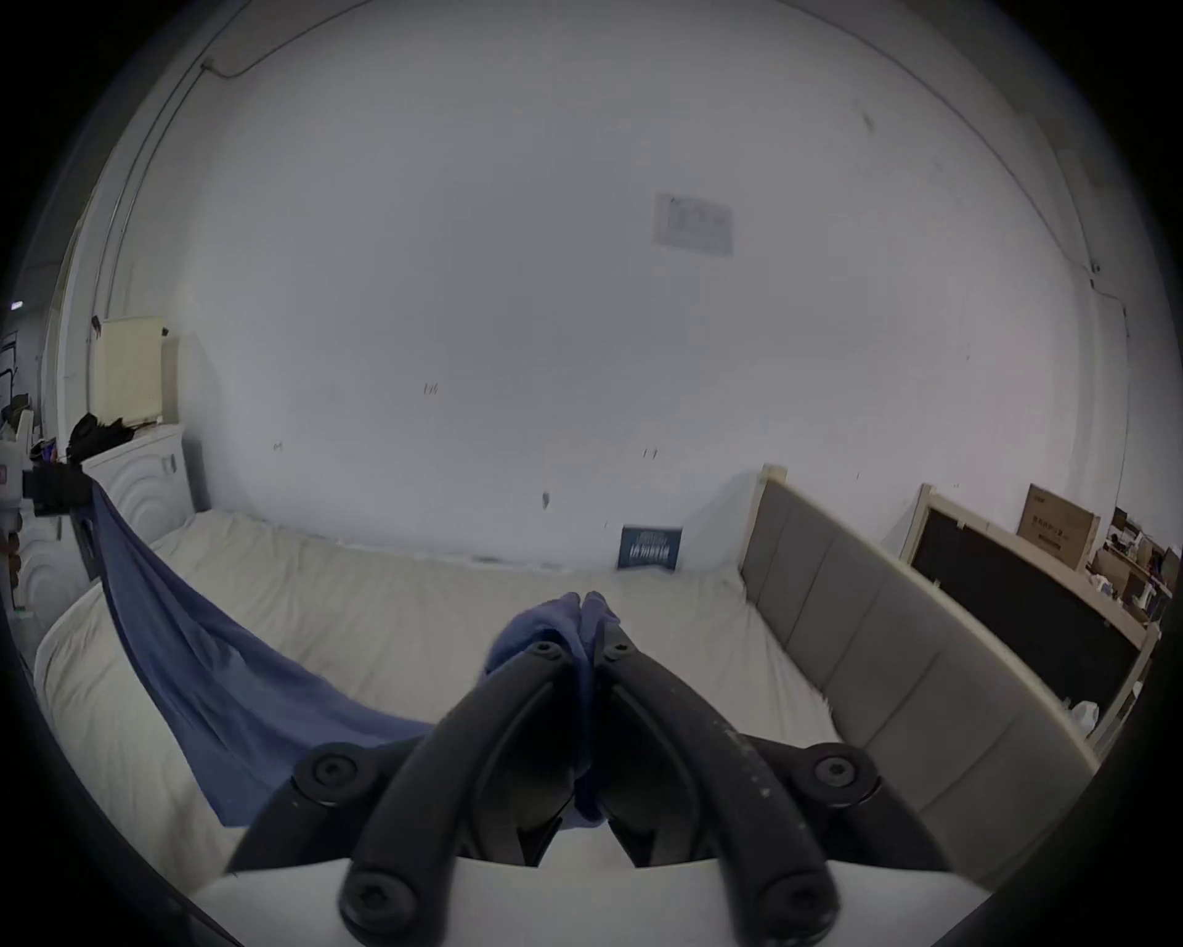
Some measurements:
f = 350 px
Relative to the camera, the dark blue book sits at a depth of 100.8 cm.
